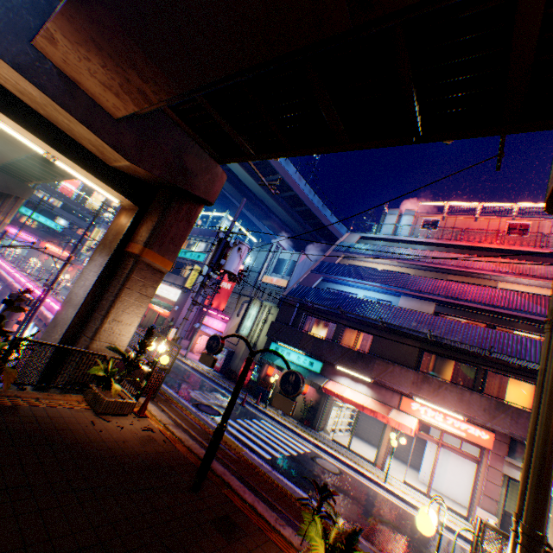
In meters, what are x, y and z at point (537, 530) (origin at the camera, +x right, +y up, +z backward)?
(2.90, -2.81, -3.07)

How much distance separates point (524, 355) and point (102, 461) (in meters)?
16.7

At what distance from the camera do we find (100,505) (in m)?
4.62

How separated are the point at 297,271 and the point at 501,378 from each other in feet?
51.7

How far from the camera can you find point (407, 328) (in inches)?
571

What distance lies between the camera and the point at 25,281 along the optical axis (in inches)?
878

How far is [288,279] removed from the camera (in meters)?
25.0

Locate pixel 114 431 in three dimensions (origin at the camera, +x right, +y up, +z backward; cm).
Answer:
(-414, -396, -707)

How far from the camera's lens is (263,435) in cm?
1294

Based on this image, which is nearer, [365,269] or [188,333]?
[365,269]

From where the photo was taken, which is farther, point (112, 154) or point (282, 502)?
point (112, 154)

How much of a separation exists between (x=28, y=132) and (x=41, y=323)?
13.7m

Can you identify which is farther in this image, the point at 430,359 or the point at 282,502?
the point at 430,359

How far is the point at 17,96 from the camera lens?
729cm

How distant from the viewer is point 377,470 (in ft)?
47.1

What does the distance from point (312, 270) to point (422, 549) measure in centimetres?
1724

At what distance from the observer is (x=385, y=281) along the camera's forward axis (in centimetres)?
1978

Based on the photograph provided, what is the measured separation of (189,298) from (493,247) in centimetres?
2649

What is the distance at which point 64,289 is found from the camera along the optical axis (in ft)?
123

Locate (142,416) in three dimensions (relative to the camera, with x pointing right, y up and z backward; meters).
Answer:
(-4.10, -4.25, -8.43)

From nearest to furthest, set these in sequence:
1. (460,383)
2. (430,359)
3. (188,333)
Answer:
(460,383) < (430,359) < (188,333)

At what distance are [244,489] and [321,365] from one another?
1195cm

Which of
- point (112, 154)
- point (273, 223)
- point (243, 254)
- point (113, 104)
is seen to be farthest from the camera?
point (273, 223)
